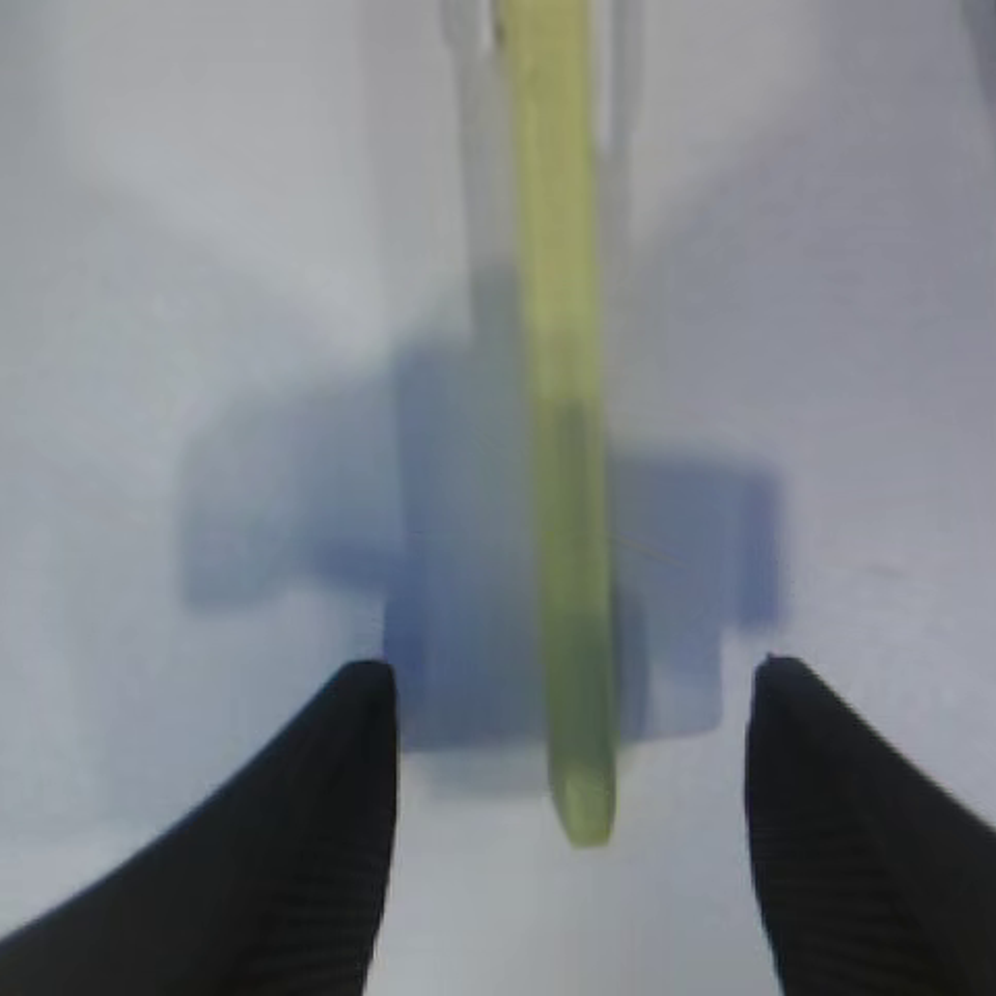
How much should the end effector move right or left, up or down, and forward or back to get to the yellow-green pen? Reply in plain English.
The fingertips will meet the yellow-green pen after a gripper-frame move of 0.3cm left, 7.4cm up and 1.4cm forward.
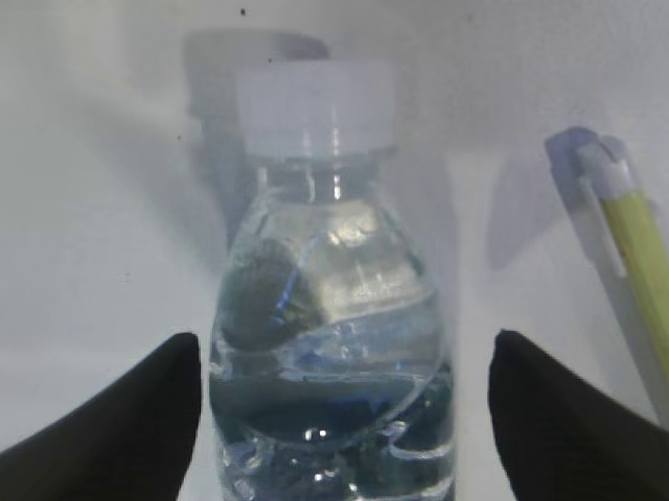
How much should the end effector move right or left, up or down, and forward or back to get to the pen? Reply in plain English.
The fingertips will meet the pen after a gripper-frame move of 6.7cm right, 3.8cm up and 2.5cm forward.
